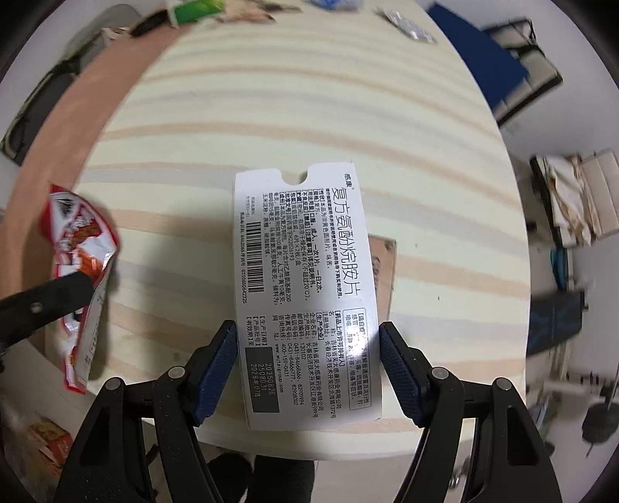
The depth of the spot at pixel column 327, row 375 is 106 millimeters.
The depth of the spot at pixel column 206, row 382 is 72 millimeters.
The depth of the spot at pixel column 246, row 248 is 122 millimeters.
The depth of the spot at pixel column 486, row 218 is 151 millimeters.
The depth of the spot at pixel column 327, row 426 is 100 millimeters.
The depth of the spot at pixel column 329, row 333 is 111 millimeters.
